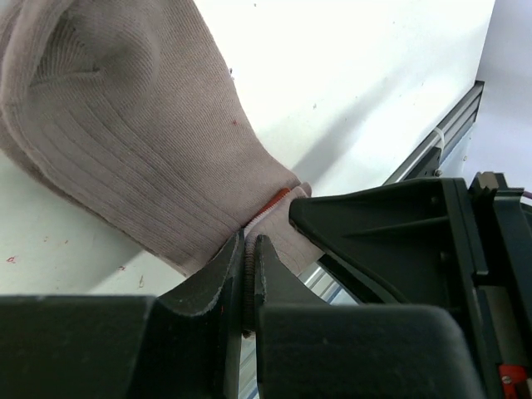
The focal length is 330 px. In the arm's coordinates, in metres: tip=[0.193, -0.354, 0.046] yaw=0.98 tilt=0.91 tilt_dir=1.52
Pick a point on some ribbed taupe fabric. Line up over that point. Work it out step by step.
Ribbed taupe fabric: pixel (125, 116)
Going straight down, the gripper lands at: (221, 224)
Gap right in the picture: about -0.035 m
Gap up in the picture: about 0.057 m
Picture right, in the arm's axes = (cos(yaw), sin(yaw)) = (cos(0.98), sin(0.98)) = (0.557, 0.830)
Picture up, in the arm's axes = (-sin(yaw), cos(yaw)) = (-0.830, 0.557)
Move = gap right * picture right + gap up * picture up = -0.035 * (0.557, 0.830) + 0.057 * (-0.830, 0.557) = (-0.067, 0.003) m
New position = tip + move = (0.193, -0.354) + (-0.067, 0.003) = (0.126, -0.351) m
Distance to move = sqrt((-0.067)^2 + 0.003^2) = 0.067 m
Lined up before moving (within 0.02 m)? 0.067 >= 0.02, so no
